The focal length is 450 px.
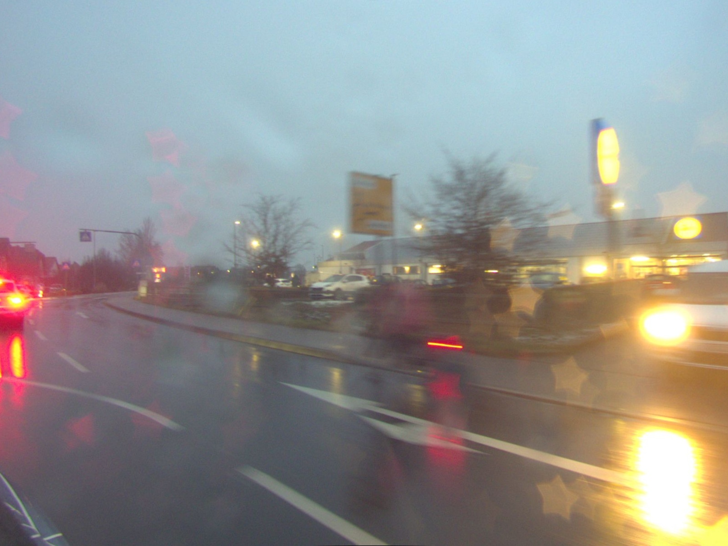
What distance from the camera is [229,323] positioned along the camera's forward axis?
16177 mm

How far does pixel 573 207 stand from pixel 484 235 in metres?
3.66

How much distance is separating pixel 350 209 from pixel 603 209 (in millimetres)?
8446

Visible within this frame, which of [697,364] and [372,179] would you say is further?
[372,179]

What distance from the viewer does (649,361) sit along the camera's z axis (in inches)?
264

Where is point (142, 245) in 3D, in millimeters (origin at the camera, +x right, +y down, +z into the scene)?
(-20139, -2388, 41811)

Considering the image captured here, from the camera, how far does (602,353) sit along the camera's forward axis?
815cm

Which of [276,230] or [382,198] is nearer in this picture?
[382,198]

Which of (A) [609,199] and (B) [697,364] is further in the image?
(A) [609,199]

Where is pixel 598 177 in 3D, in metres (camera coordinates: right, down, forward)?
(7.18, -2.84, 13.72)

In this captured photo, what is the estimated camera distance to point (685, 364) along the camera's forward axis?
20.1 feet

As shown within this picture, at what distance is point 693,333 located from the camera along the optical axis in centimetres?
608

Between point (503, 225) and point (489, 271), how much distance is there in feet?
6.84

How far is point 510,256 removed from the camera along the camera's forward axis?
16.5 m

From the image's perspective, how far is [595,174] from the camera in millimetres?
13768

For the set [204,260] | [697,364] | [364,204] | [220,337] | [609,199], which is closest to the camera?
[697,364]

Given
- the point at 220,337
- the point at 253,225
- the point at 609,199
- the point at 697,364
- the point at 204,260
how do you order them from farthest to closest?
1. the point at 204,260
2. the point at 253,225
3. the point at 609,199
4. the point at 220,337
5. the point at 697,364

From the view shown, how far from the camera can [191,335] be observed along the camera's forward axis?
47.8 ft

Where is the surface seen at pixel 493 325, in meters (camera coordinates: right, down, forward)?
(2.68, 1.04, 9.28)

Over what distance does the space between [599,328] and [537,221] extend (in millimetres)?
8356

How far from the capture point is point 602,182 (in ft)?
45.1

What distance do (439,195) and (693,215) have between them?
32.7 metres

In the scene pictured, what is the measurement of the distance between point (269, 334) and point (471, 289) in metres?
8.64
